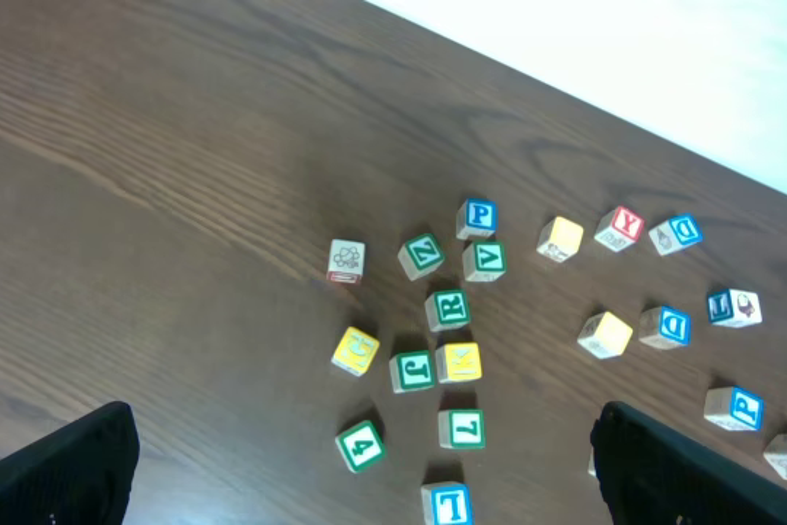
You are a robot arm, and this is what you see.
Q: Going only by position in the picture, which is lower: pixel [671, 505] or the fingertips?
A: pixel [671, 505]
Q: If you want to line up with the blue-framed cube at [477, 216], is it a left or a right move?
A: right
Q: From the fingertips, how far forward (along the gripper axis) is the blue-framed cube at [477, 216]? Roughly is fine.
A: 358 mm
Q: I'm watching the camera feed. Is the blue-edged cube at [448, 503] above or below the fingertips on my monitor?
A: below
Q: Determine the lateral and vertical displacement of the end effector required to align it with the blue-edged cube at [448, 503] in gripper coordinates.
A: right by 68 mm, down by 258 mm
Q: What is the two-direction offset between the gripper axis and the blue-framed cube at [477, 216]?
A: right by 111 mm, down by 88 mm
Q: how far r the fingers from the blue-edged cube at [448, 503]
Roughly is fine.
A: 320 mm
